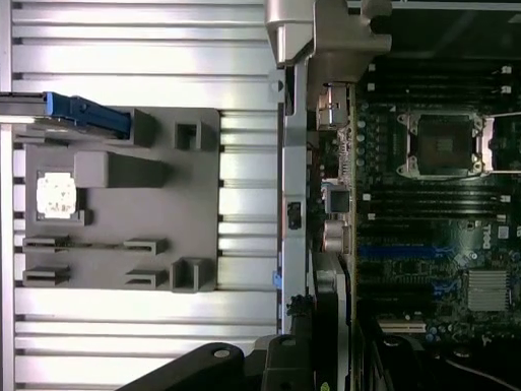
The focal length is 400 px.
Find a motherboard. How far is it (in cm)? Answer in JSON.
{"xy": [461, 148], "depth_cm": 43.2}
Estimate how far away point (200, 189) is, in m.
0.45
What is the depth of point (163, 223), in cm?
45.1
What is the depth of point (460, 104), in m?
0.43
